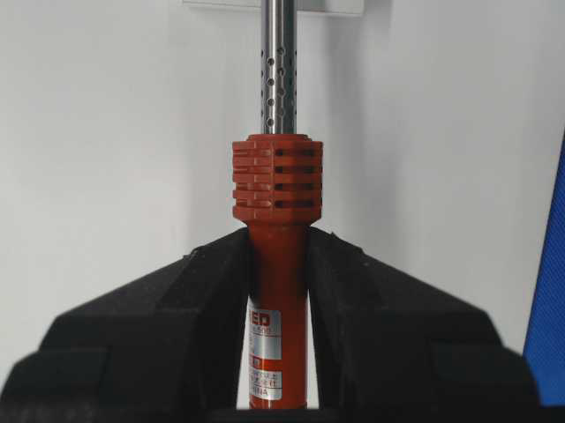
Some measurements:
Prompt: Calculate the distance from the iron located at [276, 194] to the surface at [89, 277]. Measure in cm. Use a full sentence.
Response: The straight-line distance between the iron located at [276, 194] and the surface at [89, 277] is 10.0 centimeters.

Prompt: Does the camera see the iron located at [276, 194] from a shorter distance than the surface at [145, 107]?
Response: Yes

Prompt: Which would the camera see as farther away: the surface at [89, 277] or the surface at [269, 267]? Use a full sentence.
Response: Between the surface at [89, 277] and the surface at [269, 267], the more distant from the lens is the surface at [89, 277].

